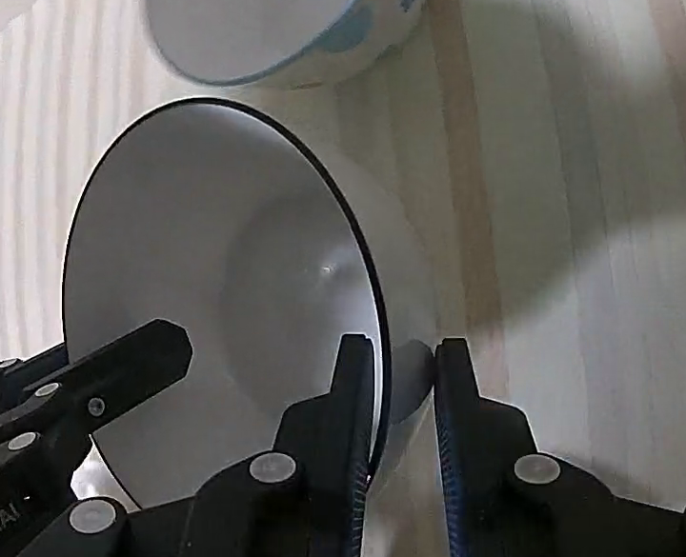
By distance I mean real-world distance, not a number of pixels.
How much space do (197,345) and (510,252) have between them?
11.0 cm

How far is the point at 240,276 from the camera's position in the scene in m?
0.182

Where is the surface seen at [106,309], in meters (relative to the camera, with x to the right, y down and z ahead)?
(-0.072, 0.011, 0.170)

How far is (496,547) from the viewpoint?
7.0 centimetres

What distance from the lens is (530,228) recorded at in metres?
0.196

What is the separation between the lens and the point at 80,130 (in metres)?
0.331

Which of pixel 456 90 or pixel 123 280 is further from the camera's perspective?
pixel 456 90

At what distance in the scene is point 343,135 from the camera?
234 mm

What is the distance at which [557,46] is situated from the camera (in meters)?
0.187

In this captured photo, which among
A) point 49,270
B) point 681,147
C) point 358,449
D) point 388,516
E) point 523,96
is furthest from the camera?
point 49,270

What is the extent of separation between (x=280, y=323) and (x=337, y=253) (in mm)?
28

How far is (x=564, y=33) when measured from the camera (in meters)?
0.185

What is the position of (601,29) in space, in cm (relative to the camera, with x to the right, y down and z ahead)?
(9.0, -8.6, 17.8)

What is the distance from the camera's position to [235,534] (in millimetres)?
70

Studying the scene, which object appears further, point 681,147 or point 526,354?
point 526,354

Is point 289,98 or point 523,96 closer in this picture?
point 523,96

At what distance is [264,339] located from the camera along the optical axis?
7.27 inches

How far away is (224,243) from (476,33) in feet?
0.394

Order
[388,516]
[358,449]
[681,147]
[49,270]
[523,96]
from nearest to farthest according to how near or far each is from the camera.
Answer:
1. [358,449]
2. [681,147]
3. [523,96]
4. [388,516]
5. [49,270]

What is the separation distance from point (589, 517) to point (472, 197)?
15.3cm

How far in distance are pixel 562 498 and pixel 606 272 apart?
13.0 cm

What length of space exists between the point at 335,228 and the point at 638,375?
0.112 metres

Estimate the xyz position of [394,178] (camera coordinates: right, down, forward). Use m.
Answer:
(0.020, -0.038, 0.223)
